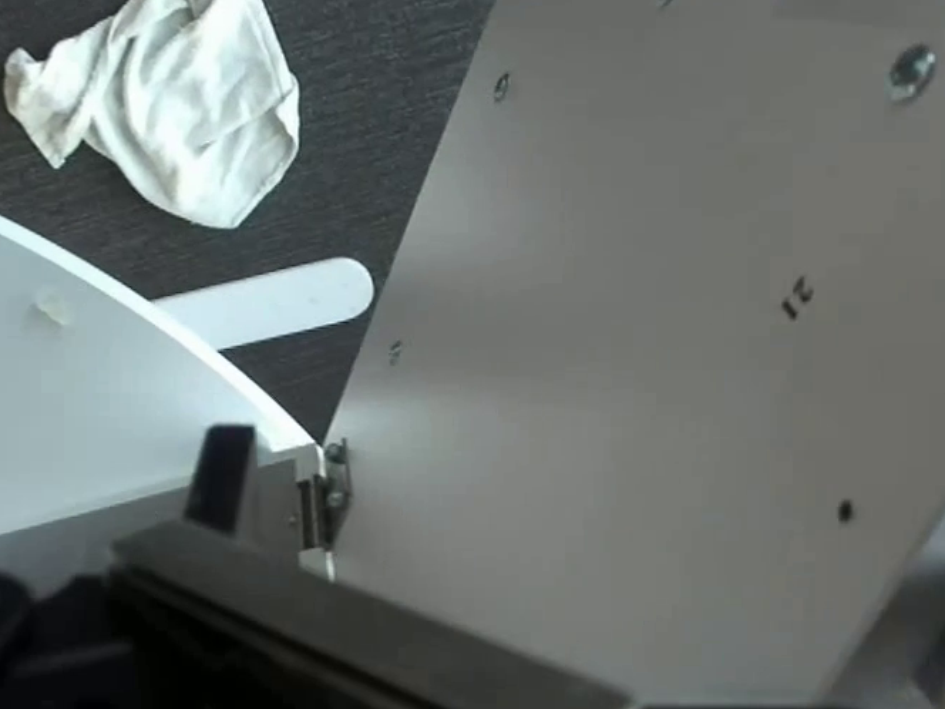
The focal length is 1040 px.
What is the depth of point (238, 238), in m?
1.28
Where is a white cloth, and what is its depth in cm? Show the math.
Location: (182, 84)
Opposite edges: (122, 7), (258, 204)
Size in the image = √((258 − 122)² + (204 − 7)²) = 239 px
Actual size ≈ 26.7 cm
Depth = focal length × actual size ÷ size in the image = 1040 × 26.7 ÷ 239 = 116.2 cm
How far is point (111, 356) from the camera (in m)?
0.50
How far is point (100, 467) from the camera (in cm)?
51.8
